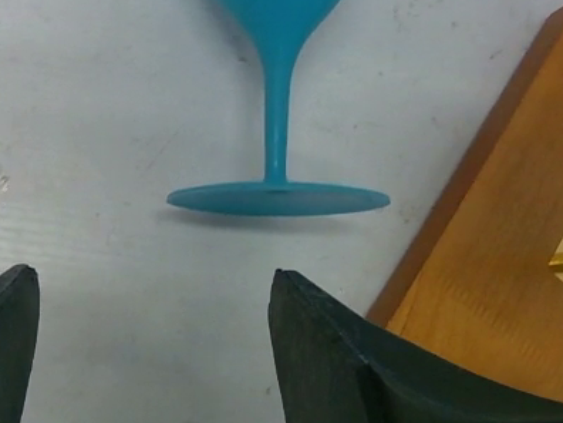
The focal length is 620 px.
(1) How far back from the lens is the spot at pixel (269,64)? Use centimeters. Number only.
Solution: 22.2
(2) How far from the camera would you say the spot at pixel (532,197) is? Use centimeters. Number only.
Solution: 28.1
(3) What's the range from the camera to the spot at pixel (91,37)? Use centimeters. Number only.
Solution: 23.5
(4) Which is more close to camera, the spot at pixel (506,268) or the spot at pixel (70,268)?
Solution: spot at pixel (70,268)
